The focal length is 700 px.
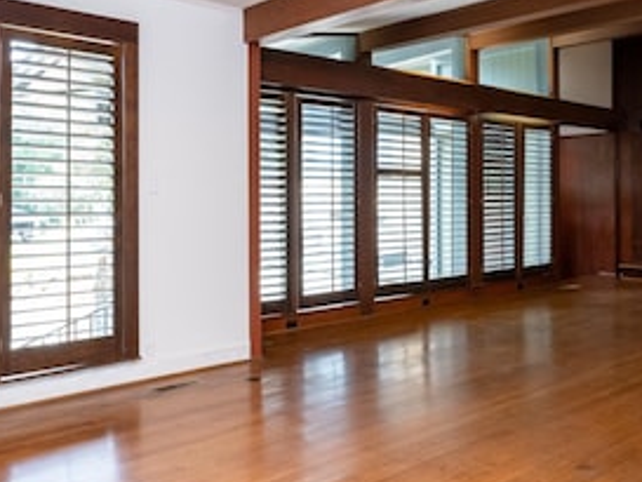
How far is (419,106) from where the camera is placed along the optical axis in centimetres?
707

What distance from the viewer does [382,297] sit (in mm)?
6879

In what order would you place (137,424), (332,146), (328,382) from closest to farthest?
1. (137,424)
2. (328,382)
3. (332,146)

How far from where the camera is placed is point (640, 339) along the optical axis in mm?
5696

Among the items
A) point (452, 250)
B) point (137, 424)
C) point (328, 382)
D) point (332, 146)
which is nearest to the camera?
point (137, 424)

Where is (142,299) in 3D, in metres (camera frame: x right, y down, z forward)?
(-1.17, 0.37, 4.57)

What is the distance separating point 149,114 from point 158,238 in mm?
829

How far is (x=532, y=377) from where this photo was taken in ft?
15.1

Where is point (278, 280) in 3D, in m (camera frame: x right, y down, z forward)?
(-0.37, 0.33, 5.99)

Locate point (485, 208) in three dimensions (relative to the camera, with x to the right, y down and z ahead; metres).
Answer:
(1.91, -0.40, 8.12)

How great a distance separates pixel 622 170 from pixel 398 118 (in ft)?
14.8

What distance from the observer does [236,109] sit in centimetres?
503

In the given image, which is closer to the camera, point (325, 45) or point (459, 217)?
point (325, 45)

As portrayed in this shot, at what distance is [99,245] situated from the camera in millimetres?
4324

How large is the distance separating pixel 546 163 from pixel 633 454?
252 inches

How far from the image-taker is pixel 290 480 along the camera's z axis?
9.76ft

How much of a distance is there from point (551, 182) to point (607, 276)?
1662 mm

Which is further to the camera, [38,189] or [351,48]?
[351,48]

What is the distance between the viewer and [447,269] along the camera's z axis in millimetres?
7659

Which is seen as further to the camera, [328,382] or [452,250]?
[452,250]

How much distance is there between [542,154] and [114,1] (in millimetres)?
6302

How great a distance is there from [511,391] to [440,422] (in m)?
0.77

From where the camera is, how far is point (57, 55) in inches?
159
